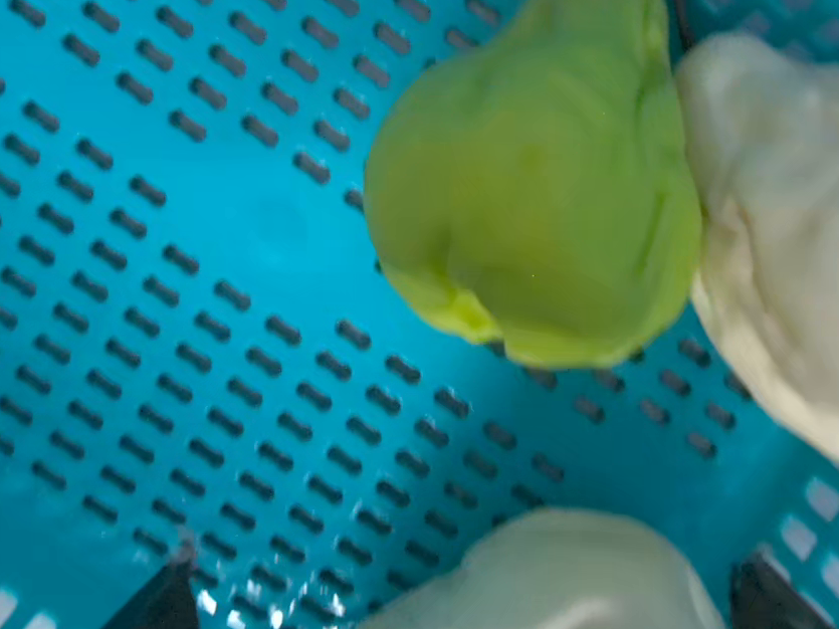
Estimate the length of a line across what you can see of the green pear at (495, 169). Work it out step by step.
Physical size ≈ 6.0 cm
Opposite edges: (364, 192), (686, 137)
Size in pixels = √((686 − 364)² + (192 − 137)²) = 327 px
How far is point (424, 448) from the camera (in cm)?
17.8
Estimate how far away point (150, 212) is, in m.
0.172
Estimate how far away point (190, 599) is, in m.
0.094
